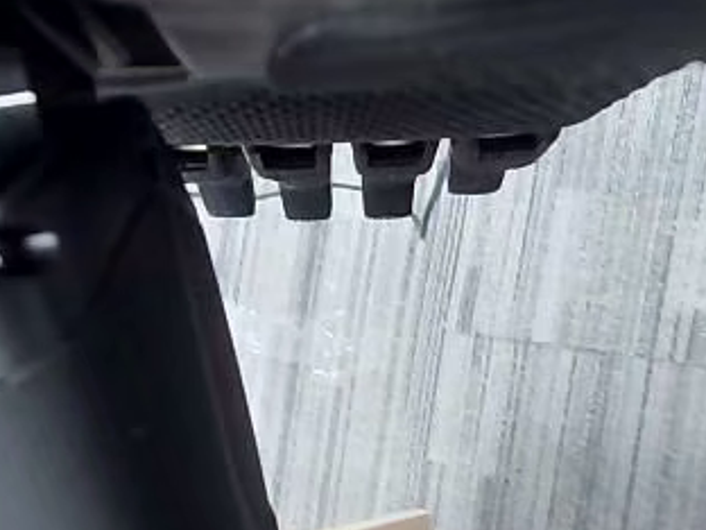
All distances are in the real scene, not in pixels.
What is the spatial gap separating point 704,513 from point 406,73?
619 mm

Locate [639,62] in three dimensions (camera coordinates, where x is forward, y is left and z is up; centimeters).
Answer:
(7.0, -2.8, 2.0)

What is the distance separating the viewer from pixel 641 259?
63.1cm

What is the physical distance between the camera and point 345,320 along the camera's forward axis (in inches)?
32.00

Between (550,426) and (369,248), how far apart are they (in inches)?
11.32

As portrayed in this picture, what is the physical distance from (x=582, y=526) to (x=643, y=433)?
103mm

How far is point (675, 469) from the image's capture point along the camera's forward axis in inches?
23.14

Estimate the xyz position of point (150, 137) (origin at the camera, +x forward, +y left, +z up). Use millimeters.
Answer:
(68, 20, 13)

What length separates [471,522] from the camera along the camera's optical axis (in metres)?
0.684

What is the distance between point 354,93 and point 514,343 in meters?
0.641

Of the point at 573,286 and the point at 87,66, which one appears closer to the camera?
the point at 87,66

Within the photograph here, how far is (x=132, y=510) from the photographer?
2.38 inches

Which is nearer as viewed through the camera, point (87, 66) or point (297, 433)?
point (87, 66)

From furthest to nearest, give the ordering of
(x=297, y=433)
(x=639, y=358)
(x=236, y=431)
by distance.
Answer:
1. (x=297, y=433)
2. (x=639, y=358)
3. (x=236, y=431)

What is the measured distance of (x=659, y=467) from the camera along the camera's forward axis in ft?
1.952

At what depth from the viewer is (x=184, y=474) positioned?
0.212 feet

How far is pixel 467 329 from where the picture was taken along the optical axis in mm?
718

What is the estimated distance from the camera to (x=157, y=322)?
6.2 centimetres

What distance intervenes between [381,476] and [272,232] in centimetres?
34.6

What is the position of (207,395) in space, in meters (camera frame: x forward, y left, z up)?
(0.068, 0.015, -0.013)

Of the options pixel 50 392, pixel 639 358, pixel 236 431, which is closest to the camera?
pixel 50 392

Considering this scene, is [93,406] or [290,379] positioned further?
[290,379]

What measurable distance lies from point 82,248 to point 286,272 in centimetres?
82.4
